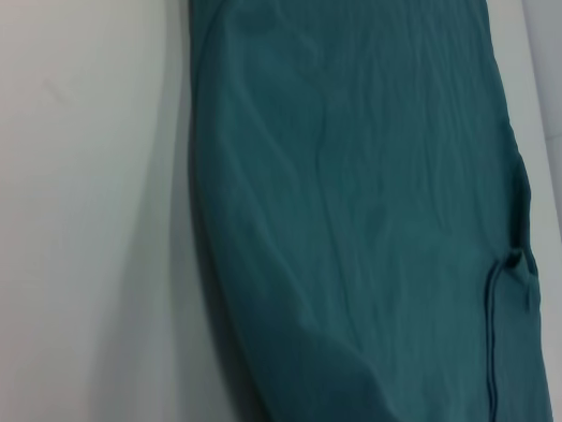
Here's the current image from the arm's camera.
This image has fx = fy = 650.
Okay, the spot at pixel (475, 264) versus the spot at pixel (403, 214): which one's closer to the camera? That would be the spot at pixel (403, 214).
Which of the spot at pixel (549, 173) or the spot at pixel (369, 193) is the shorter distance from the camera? The spot at pixel (369, 193) is the nearer one.
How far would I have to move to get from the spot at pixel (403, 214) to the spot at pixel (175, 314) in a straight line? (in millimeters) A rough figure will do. About 209 mm, straight-line.
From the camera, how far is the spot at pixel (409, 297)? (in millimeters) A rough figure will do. I'd say 348 mm.
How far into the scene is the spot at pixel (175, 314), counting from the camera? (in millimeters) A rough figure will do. The spot at pixel (175, 314) sits about 191 mm away.
